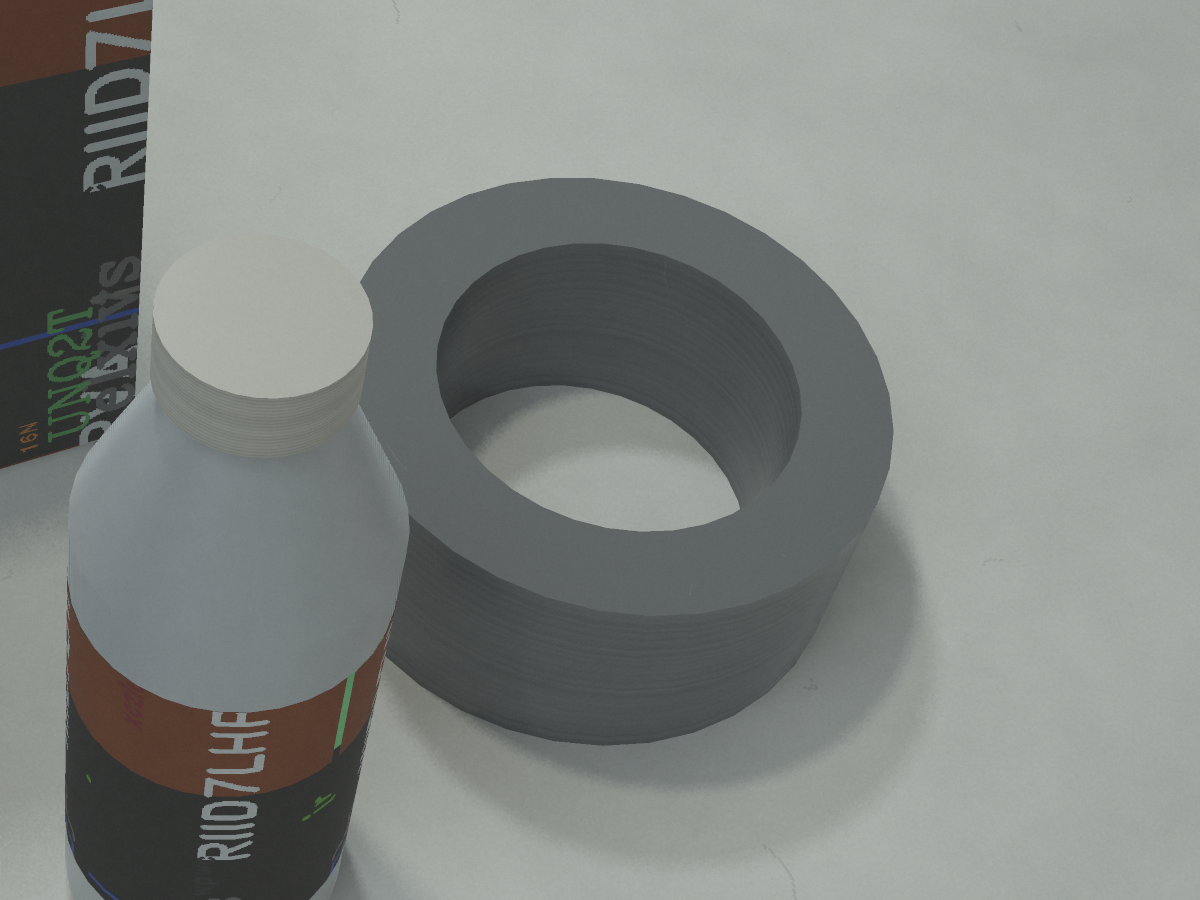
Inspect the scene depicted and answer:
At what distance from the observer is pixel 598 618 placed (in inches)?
16.45

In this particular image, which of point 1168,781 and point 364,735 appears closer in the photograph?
point 364,735

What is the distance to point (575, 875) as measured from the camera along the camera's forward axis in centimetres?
43.5

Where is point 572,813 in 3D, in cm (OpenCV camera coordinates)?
(-0.5, 7.3, 44.3)

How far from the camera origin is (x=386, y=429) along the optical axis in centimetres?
43.3

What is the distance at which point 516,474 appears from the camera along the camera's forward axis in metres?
0.494

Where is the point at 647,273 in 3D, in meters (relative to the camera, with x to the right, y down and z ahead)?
(0.010, -0.038, 0.482)

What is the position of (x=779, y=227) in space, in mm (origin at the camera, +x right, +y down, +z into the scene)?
(45, -56, 558)

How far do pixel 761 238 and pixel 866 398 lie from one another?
0.154 ft

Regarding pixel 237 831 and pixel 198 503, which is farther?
pixel 237 831

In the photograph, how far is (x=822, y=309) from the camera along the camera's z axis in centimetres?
47.6

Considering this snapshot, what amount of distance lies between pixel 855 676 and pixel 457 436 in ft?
0.349

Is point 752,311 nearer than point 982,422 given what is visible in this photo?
Yes

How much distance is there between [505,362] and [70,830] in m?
0.153

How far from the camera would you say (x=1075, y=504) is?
0.520 m

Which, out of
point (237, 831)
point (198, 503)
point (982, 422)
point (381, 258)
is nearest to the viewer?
point (198, 503)

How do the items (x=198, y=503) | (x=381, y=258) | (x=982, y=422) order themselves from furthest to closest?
(x=982, y=422)
(x=381, y=258)
(x=198, y=503)

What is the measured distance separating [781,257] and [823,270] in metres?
0.071

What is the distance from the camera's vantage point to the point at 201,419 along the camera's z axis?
0.990 ft

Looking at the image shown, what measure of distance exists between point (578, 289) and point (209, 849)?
0.165m

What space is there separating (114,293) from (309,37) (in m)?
0.148

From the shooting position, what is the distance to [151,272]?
0.509m

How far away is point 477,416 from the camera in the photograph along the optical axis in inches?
19.75
